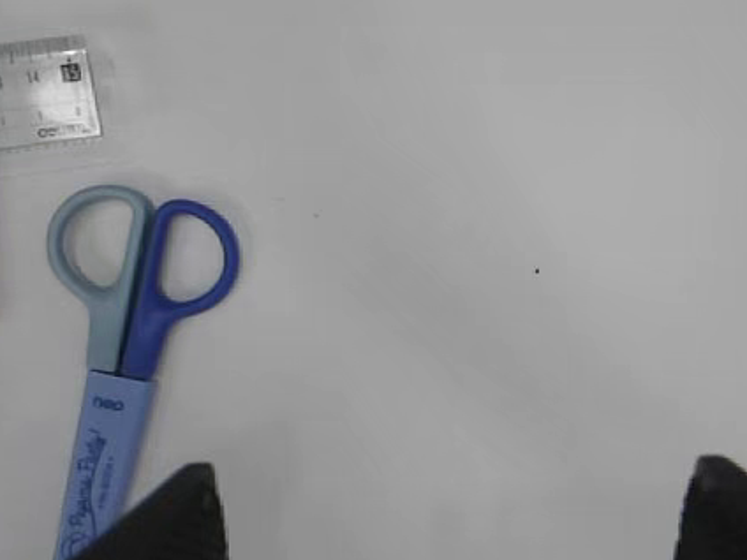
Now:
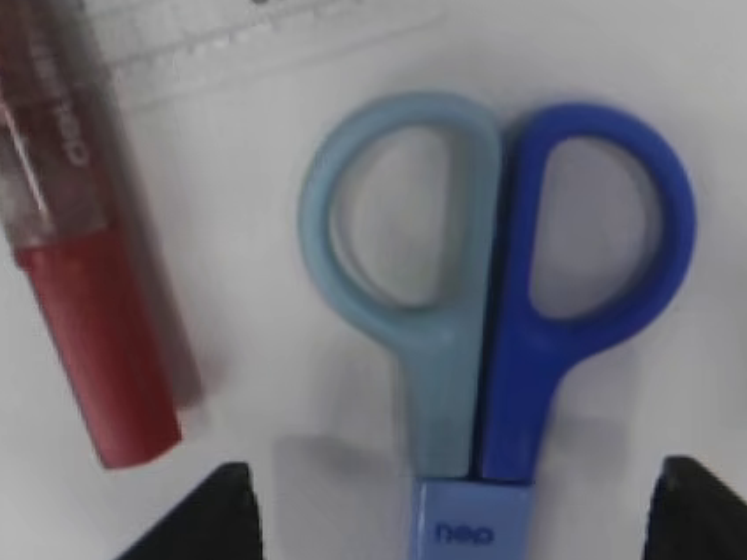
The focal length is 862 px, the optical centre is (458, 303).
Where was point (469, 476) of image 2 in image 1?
[115, 372]
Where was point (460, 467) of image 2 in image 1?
[110, 367]
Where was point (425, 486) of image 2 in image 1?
[90, 375]
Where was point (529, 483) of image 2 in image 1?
[147, 380]
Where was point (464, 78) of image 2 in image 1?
[137, 184]
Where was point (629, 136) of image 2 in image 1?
[206, 216]
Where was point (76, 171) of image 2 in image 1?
out of view
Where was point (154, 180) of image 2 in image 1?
out of view
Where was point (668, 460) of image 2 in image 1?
on the gripper
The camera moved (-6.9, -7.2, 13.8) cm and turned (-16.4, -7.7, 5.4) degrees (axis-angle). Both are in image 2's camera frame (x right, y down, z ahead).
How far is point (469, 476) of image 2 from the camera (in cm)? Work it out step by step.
Same point in image 1: (115, 372)
Lens distortion: small
Corrected for the turn = (115, 372) rotated by (16.4, 7.7, -5.4) degrees = (236, 151)
Shift in y = 151 - 476 = -325 px
Pixels from centre = 151 - 303 = -152 px
Depth = (focal length * move down - pixels from centre * move ahead) / shift = (862 * (-7.2) - (-152) * 13.8) / (-325) = (-6206.4 - (-2097.6)) / (-325) = -4108.8 / (-325) = 12.6 cm
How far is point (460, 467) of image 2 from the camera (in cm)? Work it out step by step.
Same point in image 1: (110, 367)
Lens distortion: small
Corrected for the turn = (110, 367) rotated by (16.4, 7.7, -5.4) degrees = (231, 147)
Shift in y = 147 - 467 = -320 px
Pixels from centre = 147 - 303 = -156 px
Depth = (focal length * move down - pixels from centre * move ahead) / shift = (862 * (-7.2) - (-156) * 13.8) / (-320) = (-6206.4 - (-2152.8)) / (-320) = -4053.6 / (-320) = 12.7 cm
